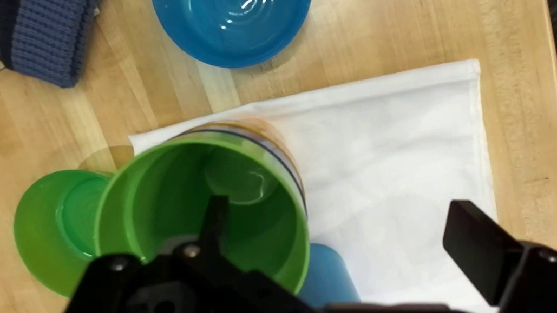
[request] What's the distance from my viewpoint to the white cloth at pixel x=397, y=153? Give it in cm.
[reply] 35.5
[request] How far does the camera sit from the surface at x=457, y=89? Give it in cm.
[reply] 33.7
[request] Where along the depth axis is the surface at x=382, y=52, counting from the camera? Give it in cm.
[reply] 34.0
